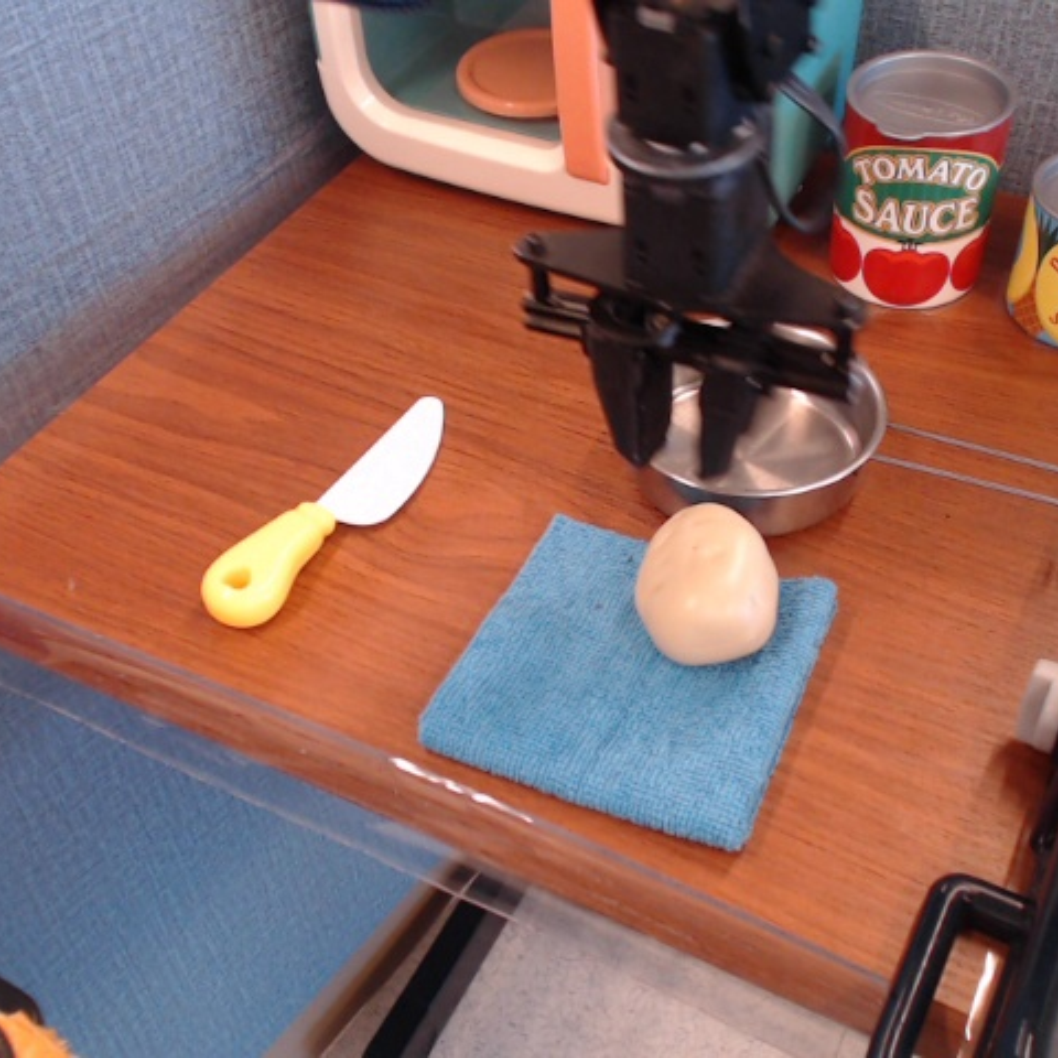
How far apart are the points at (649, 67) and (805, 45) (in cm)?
4.5
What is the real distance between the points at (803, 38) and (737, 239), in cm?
5.4
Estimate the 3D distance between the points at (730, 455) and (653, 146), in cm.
9.9
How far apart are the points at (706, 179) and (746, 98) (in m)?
0.022
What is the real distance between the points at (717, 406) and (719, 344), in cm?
1.8
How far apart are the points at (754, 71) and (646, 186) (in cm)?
4.3
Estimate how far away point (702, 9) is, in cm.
31.3
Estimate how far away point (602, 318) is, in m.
0.386
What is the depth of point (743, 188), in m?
0.356
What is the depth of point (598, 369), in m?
0.393
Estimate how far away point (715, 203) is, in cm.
34.2
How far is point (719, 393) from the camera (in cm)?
38.1
